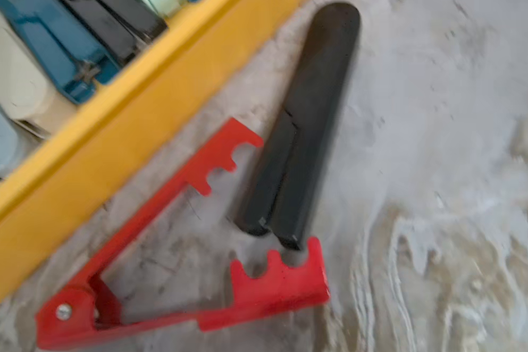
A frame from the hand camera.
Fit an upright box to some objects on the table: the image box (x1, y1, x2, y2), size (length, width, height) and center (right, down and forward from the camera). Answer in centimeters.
red plastic clip: [35, 119, 330, 350], [13.8, 9.9, 2.8], [-4.3, 2.9, 19.6] cm

